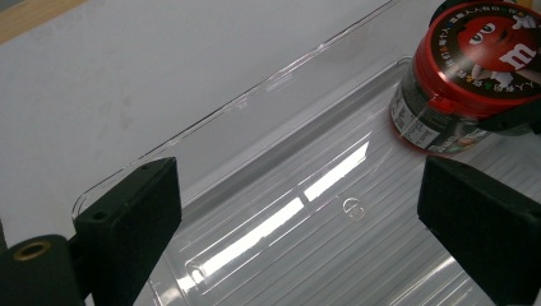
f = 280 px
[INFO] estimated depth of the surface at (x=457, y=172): 7.7 cm
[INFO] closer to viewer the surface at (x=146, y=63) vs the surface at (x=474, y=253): the surface at (x=474, y=253)
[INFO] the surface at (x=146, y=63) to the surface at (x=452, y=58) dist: 25.3 cm
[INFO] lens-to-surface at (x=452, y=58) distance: 13.9 cm
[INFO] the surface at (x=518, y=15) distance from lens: 14.1 cm
